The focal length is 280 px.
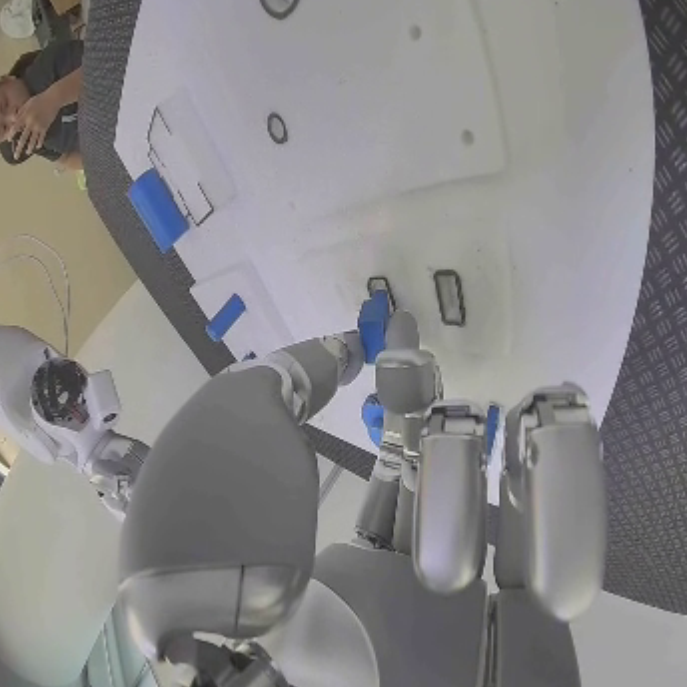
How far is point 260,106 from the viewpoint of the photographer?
109 millimetres

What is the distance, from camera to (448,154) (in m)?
0.080

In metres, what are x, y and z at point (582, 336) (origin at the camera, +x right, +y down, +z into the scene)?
(0.097, -0.006, 0.086)

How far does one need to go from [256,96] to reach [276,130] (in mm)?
17

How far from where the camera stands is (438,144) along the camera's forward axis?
80mm

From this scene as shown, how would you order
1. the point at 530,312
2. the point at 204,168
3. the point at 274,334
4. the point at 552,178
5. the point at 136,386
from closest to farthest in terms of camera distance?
1. the point at 552,178
2. the point at 530,312
3. the point at 204,168
4. the point at 274,334
5. the point at 136,386

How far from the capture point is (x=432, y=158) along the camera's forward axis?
0.084 m

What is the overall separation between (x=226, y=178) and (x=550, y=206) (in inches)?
6.79

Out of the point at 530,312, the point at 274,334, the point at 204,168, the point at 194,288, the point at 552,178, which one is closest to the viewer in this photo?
the point at 552,178

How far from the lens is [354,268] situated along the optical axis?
0.465ft

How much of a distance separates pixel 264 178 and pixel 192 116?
65 millimetres

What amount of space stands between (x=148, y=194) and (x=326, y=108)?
19.3 cm

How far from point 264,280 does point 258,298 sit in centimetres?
1.4

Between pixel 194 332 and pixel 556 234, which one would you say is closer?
pixel 556 234

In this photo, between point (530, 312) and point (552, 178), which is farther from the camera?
point (530, 312)

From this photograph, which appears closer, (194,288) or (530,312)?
(530,312)

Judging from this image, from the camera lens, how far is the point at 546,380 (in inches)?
4.25

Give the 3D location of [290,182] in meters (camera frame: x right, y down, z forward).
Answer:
(-0.026, -0.065, 0.129)

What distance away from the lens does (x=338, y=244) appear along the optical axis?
139 millimetres

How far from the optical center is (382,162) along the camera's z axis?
0.315ft

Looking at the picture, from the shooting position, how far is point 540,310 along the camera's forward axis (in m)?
0.094

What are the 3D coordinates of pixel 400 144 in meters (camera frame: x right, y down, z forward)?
(0.020, -0.057, 0.088)

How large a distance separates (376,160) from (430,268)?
42mm
